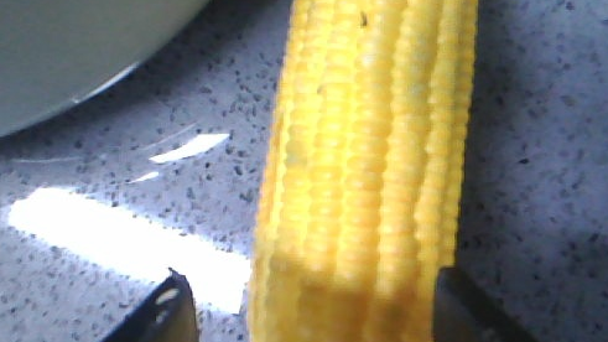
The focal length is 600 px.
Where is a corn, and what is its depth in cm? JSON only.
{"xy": [360, 190], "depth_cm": 13.2}
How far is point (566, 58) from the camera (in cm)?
17.4
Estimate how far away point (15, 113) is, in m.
0.15
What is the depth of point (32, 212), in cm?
19.3
